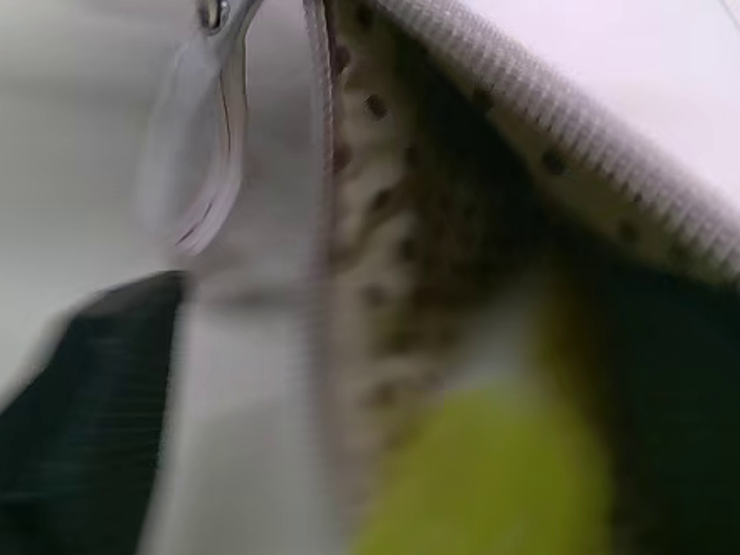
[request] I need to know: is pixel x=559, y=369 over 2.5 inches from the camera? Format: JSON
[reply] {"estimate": true}
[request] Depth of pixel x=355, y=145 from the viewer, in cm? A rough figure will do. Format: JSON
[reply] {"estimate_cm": 10}
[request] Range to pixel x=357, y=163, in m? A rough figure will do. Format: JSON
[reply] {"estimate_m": 0.10}
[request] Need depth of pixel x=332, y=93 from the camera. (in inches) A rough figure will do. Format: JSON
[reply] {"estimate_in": 4}
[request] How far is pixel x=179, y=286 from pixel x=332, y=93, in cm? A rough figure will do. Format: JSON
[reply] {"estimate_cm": 4}
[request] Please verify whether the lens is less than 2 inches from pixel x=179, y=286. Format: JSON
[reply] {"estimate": false}
